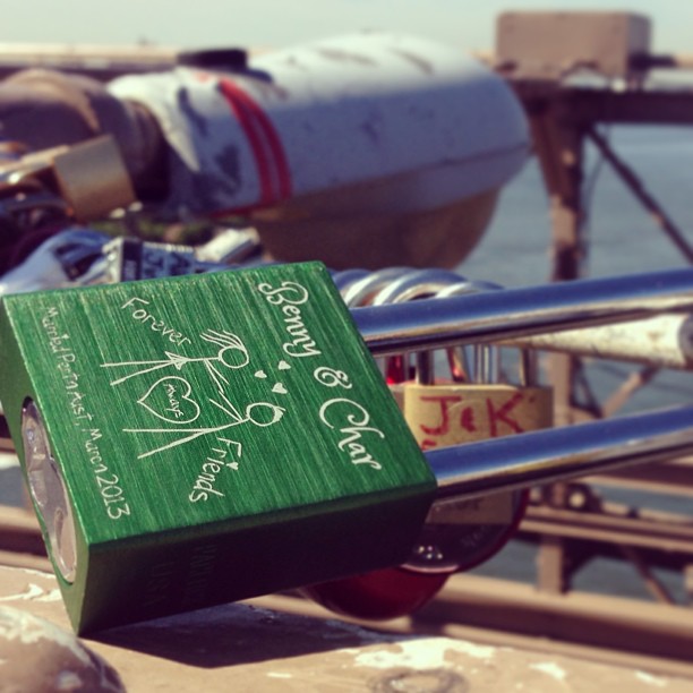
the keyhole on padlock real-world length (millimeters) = 26
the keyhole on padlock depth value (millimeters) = 291
